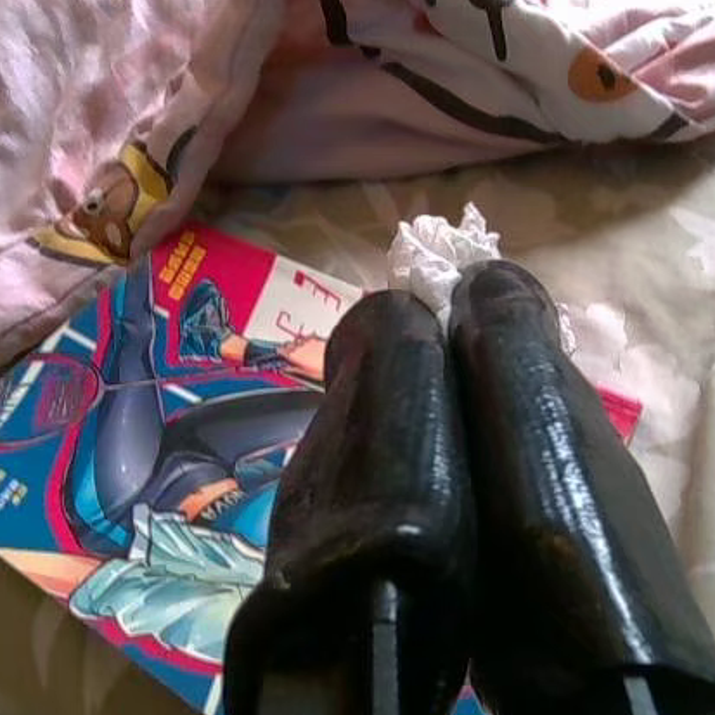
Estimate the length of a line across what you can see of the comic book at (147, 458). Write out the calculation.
Real size ≈ 14.5 cm
Edges: (47, 589), (297, 265)
Apparent size = √((297 − 47)² + (589 − 265)²) = 409 px
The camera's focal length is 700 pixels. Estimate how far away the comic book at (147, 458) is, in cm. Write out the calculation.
Distance from the camera = focal length × real size ÷ apparent size = 700 × 14.5 ÷ 409 = 24.8 cm
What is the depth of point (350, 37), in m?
0.309
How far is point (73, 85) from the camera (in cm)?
32.2
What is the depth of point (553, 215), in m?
0.310
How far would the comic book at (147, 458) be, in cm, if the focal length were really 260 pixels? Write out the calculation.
Distance from the camera = focal length × real size ÷ apparent size = 260 × 14.5 ÷ 409 = 9.2 cm
